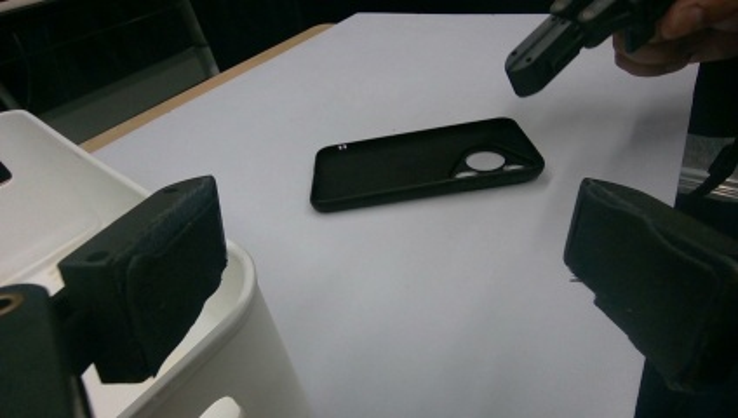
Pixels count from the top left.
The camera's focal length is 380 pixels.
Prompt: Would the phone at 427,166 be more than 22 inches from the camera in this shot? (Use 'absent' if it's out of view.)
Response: Nope.

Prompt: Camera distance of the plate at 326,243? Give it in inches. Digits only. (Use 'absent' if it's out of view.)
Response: absent

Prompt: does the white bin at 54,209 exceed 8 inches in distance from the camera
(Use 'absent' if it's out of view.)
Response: Yep.

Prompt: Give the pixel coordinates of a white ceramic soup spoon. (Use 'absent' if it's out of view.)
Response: absent

